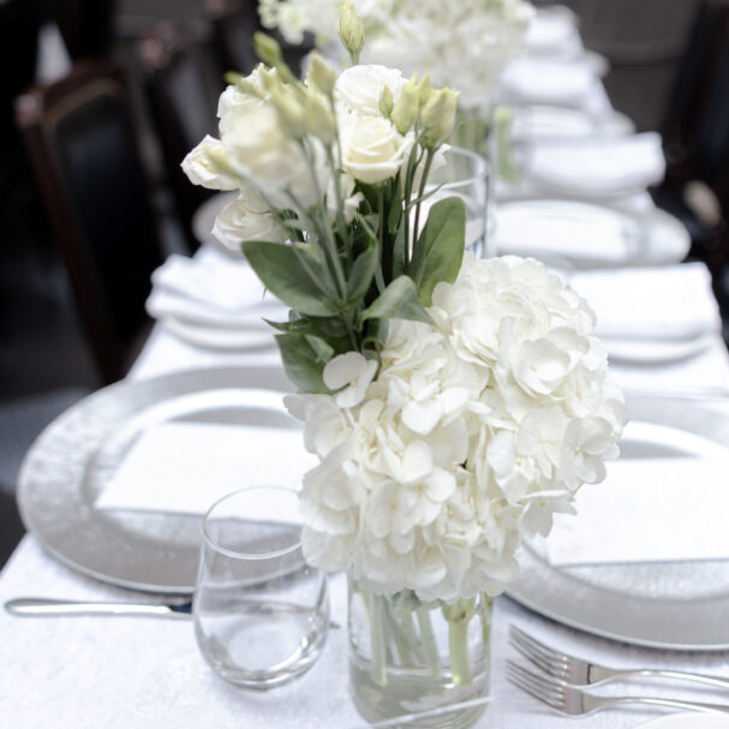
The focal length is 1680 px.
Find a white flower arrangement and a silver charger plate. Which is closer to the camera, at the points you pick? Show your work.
White flower arrangement: at (405, 332), depth ≈ 85.8 cm
Silver charger plate: at (103, 450), depth ≈ 120.0 cm
Compare the depths: 85.8 < 120.0
Closer: white flower arrangement
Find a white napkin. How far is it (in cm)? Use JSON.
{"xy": [662, 517], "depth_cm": 113.0}
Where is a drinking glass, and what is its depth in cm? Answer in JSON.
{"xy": [257, 591], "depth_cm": 98.1}
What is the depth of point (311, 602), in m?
0.999
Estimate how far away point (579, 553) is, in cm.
108.8
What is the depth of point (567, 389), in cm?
85.7
